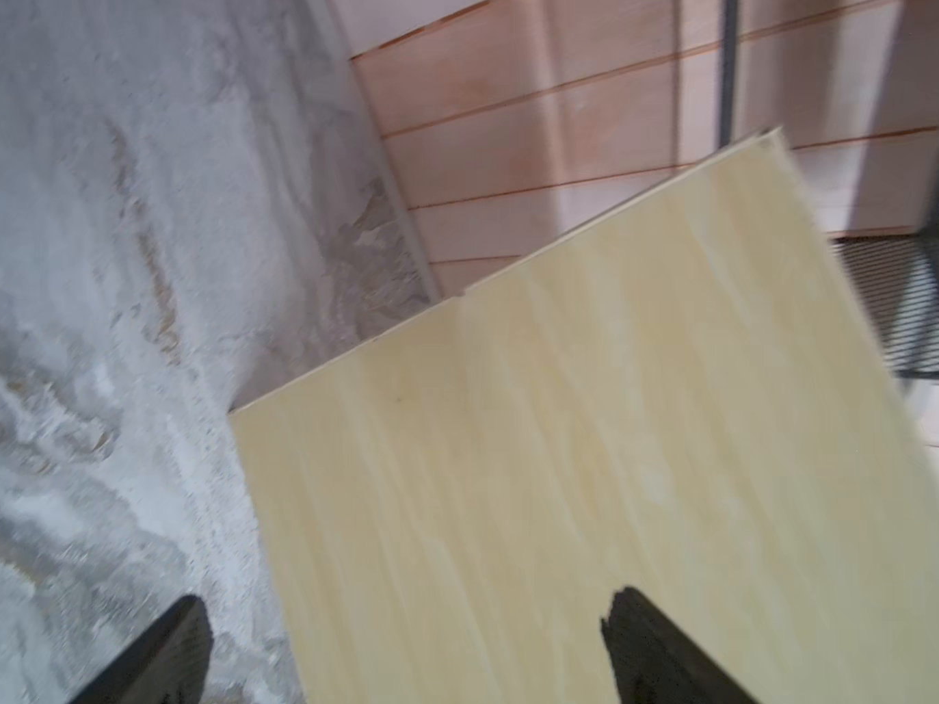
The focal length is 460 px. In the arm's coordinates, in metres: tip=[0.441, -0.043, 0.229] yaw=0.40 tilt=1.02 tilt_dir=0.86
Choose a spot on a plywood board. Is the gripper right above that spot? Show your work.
Plywood board: at (634, 417)
Where the gripper would land: (37, 444)
Offset right in the picture ≈ 0.122 m
Offset up in the picture ≈ 0.018 m
Picture right, in the arm's axes = (cos(yaw), sin(yaw)) = (cos(0.40), sin(0.40)) = (0.921, 0.389)
Picture up, in the arm's axes = (-sin(yaw), cos(yaw)) = (-0.389, 0.921)
Move = offset right × picture right + offset up × picture up = 0.122 × (0.921, 0.389) + 0.018 × (-0.389, 0.921) = (0.105, 0.064) m
Goal = tip + move = (0.441, -0.043) + (0.105, 0.064) = (0.546, 0.021) m
Length of the move = √(0.105² + 0.064²) = 0.123 m
Lined up (within 0.02 m)? 0.123 ≥ 0.02, so no
